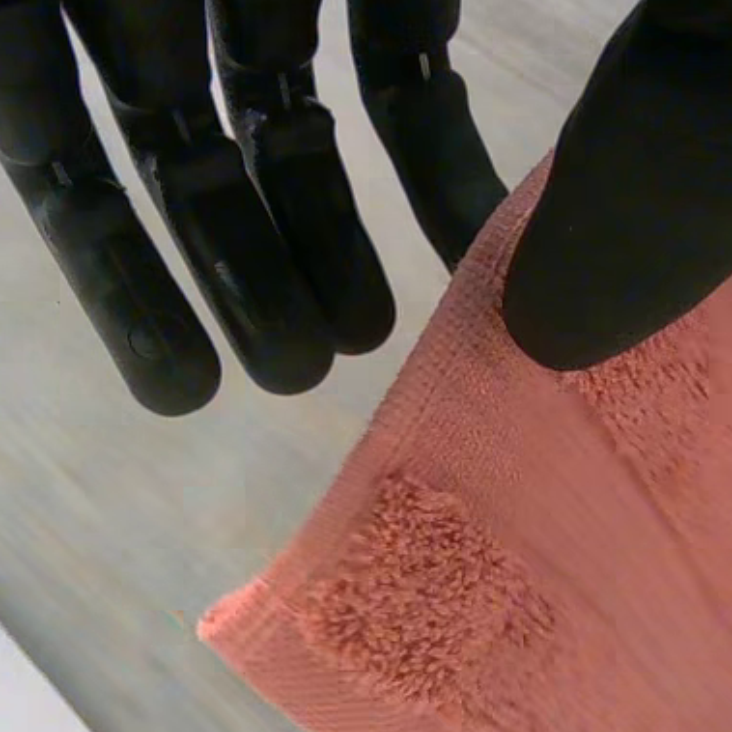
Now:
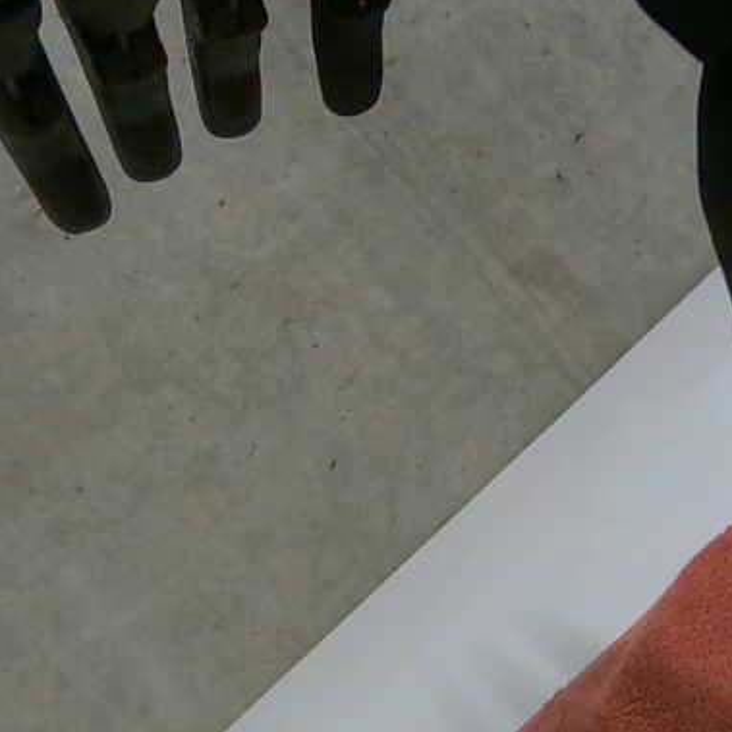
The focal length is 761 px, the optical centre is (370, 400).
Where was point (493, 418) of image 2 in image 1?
out of view
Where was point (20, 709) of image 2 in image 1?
out of view
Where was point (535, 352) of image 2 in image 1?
out of view
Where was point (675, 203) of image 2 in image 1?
out of view
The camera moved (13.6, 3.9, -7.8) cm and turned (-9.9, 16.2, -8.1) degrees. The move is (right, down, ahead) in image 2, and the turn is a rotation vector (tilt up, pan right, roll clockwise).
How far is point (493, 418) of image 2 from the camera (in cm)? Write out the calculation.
Same point in image 1: out of view, so can't triangulate
Depth ≈ 64.0 cm
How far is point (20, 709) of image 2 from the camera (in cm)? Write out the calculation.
Same point in image 1: out of view, so can't triangulate
Depth ≈ 58.4 cm
